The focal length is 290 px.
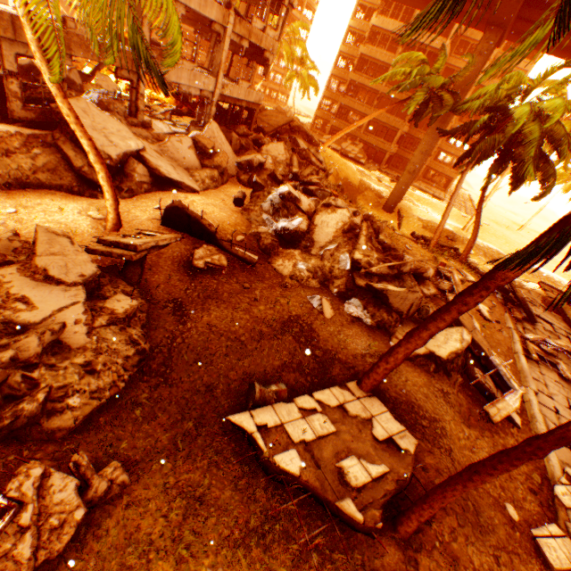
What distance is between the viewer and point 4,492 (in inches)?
132

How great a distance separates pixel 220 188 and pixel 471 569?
1594cm

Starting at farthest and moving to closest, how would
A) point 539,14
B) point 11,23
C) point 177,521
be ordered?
1. point 539,14
2. point 11,23
3. point 177,521

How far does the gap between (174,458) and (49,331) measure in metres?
3.41

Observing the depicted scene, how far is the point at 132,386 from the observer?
6.20m

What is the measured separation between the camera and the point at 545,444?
388 cm

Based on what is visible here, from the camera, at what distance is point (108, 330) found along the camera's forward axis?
6.49 metres

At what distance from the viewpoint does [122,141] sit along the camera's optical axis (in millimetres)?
10984

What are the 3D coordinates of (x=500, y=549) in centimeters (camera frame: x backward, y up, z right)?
(-612, -565, 460)

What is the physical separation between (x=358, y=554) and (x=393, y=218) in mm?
30653

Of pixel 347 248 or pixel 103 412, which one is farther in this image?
pixel 347 248

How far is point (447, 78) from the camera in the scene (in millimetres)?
20234

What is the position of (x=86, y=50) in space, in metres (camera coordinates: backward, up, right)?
(-10.65, 8.77, -7.44)

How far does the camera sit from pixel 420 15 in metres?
4.26

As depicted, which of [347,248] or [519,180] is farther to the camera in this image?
[519,180]

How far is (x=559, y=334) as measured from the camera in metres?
17.5

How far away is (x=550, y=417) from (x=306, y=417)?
10.2 meters

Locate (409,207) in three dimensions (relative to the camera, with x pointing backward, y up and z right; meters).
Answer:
(-33.31, 9.11, 14.52)

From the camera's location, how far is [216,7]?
13.9m

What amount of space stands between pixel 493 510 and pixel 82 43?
19.2 m

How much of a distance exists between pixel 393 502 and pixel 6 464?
264 inches

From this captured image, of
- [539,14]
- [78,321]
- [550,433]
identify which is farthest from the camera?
[539,14]

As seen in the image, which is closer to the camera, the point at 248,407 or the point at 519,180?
the point at 248,407
